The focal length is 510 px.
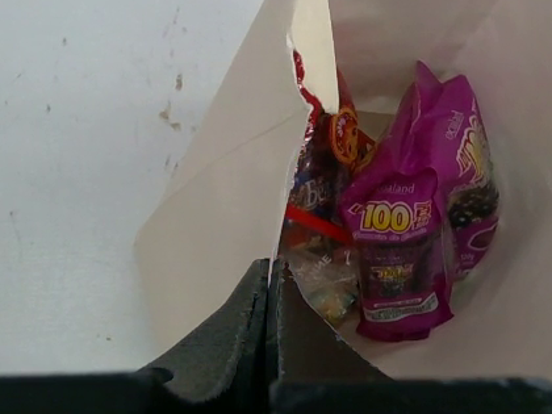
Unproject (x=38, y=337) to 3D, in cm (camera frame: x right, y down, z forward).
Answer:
(-17.2, 9.4, 38.4)

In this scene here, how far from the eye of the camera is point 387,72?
1.143 feet

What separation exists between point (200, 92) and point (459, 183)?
23.8 centimetres

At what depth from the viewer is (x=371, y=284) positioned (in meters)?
0.344

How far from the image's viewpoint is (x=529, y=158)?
1.029 ft

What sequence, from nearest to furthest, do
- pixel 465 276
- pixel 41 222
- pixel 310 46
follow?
pixel 310 46, pixel 465 276, pixel 41 222

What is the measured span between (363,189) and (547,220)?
0.114 meters

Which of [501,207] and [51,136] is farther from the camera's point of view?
[51,136]

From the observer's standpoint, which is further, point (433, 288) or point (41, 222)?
point (41, 222)

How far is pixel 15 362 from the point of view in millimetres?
379

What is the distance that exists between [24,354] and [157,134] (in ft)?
0.630

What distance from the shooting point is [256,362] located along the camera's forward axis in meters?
0.083

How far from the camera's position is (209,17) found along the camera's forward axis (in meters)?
0.464

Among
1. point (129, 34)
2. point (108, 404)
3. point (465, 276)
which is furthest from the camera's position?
point (129, 34)

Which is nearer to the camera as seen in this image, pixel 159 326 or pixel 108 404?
pixel 108 404

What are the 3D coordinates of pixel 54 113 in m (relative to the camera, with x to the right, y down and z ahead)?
(-0.181, -0.077, 0.424)

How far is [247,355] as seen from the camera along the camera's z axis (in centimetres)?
8.3

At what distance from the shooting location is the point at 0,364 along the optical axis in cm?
37.7

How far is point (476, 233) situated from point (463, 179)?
2.04 inches

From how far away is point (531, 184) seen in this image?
31.7 cm

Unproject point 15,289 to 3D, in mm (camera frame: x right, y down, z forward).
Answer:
(-192, 61, 389)

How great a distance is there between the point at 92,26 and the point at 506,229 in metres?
0.376

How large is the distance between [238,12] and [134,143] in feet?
0.519
